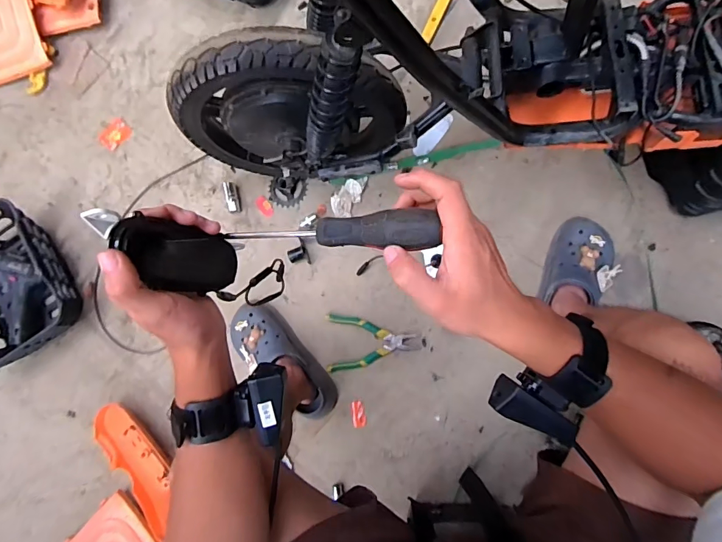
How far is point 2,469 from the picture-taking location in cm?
99.2

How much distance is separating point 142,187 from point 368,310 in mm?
610

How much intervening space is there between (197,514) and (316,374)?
19.30 inches

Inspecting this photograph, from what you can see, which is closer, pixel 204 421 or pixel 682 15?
pixel 204 421

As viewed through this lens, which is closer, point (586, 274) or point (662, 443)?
point (662, 443)

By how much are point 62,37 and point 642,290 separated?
1446mm

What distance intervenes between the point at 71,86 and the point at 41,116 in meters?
0.106

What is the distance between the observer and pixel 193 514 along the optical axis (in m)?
0.370

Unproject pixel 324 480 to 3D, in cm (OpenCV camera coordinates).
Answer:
(-7.5, 43.1, 87.8)

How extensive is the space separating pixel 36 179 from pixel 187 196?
0.391 metres

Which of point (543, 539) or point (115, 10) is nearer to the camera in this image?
point (543, 539)

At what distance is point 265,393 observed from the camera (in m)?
0.376

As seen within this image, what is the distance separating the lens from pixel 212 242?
0.399 m

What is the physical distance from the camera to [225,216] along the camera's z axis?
3.161ft

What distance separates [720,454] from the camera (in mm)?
301

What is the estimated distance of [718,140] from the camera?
632 millimetres

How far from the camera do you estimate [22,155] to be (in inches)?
41.68

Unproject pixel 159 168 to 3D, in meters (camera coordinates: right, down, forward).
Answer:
(-0.479, -0.242, 1.011)

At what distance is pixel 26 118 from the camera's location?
1.071 metres

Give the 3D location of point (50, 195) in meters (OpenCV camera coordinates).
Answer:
(-0.747, -0.181, 1.025)

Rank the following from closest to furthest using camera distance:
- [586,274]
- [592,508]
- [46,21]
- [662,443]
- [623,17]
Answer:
[662,443] < [592,508] < [623,17] < [586,274] < [46,21]

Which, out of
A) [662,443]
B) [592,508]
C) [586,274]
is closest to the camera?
[662,443]

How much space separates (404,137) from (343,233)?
35.7cm
